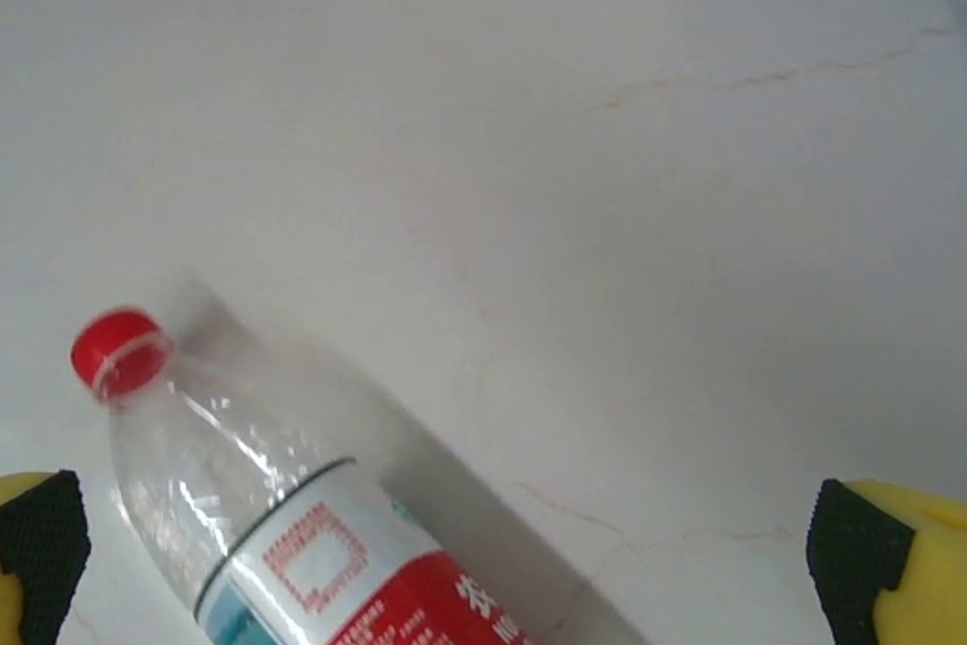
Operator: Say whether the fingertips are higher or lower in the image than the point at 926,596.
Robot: Higher
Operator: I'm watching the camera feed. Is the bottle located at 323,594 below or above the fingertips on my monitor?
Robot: Below
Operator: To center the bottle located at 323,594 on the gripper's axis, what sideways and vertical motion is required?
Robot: Left 3.2 cm, down 10.0 cm
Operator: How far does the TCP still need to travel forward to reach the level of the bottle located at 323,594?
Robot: About 6.6 cm
